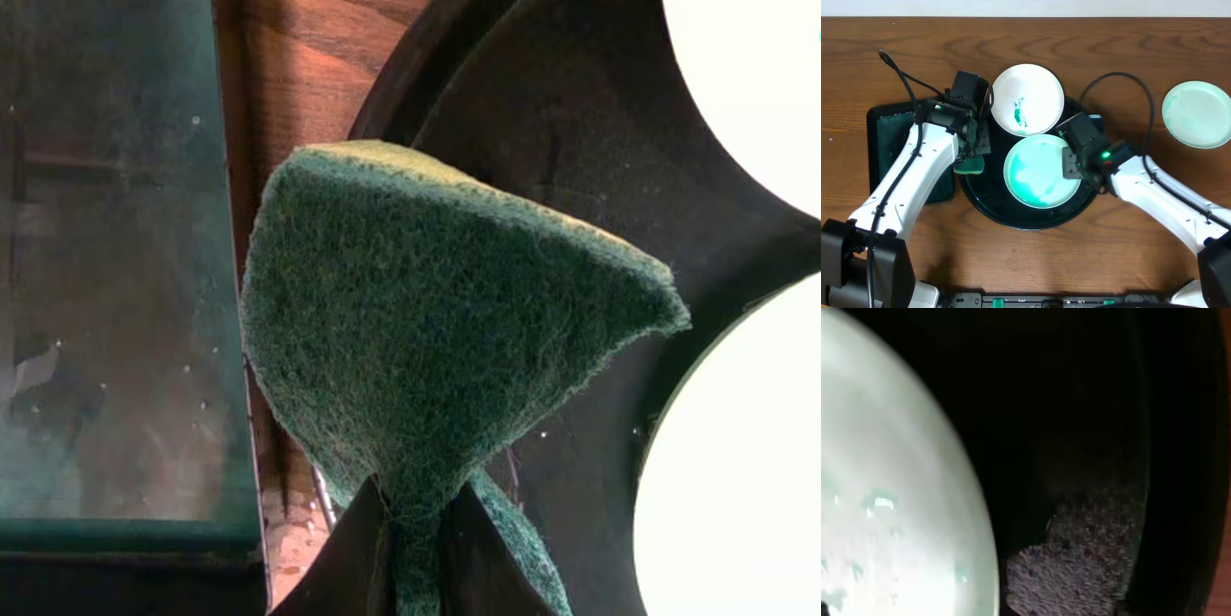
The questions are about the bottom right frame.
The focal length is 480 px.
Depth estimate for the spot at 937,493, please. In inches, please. 5.9 inches.
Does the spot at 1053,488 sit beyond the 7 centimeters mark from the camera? Yes.
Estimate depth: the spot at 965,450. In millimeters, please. 153 millimeters.
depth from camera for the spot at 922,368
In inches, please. 6.0 inches.
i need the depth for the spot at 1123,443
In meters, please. 0.156 meters.
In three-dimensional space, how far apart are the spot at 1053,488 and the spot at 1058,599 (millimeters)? 36 millimeters.
